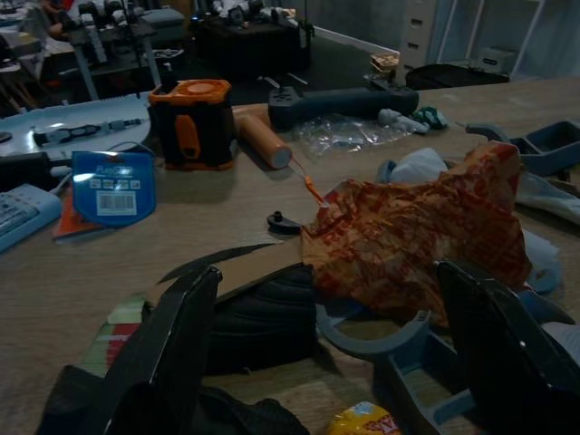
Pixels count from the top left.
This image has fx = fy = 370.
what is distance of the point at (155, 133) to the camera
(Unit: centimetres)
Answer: 41.7
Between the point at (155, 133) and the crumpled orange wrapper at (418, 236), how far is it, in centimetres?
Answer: 31.7
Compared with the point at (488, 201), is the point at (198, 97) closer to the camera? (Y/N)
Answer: N
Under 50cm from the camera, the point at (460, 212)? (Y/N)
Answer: Y
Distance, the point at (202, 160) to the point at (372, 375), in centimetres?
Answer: 29.2
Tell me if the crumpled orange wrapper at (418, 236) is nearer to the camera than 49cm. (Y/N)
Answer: Y
